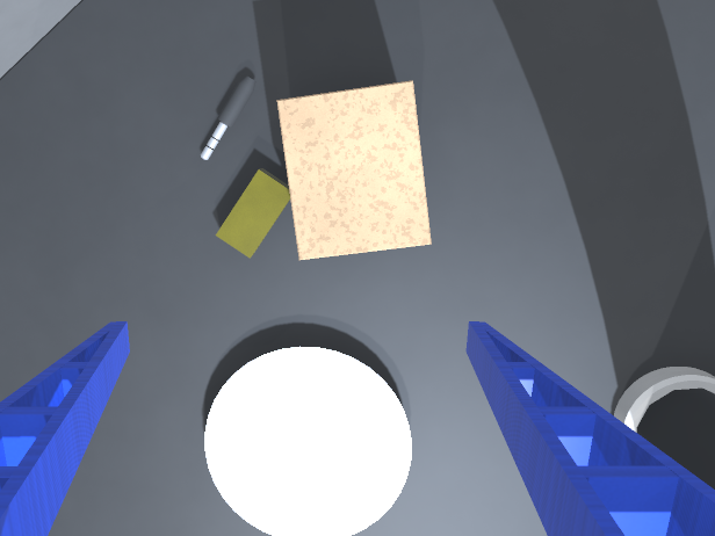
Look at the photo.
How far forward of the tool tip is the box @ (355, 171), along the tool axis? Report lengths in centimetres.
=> 19.8 centimetres.
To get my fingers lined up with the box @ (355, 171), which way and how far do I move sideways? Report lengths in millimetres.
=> 33 millimetres to the right.
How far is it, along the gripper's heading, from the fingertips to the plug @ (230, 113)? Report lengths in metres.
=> 0.291 metres.
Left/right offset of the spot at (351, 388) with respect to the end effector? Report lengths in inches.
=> 1.5 inches to the right.
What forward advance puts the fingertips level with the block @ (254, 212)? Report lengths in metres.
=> 0.270 metres.
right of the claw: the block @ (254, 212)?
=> No.
